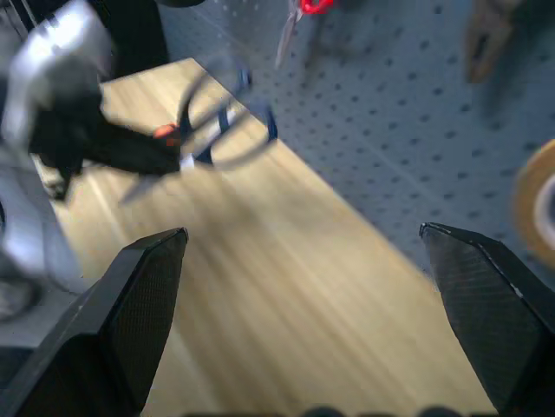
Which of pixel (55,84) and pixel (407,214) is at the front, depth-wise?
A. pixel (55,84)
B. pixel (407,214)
A. pixel (55,84)
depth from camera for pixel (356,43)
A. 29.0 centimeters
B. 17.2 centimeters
A. 29.0 centimeters
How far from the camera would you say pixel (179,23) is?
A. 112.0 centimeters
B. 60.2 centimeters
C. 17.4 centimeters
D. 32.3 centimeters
B. 60.2 centimeters
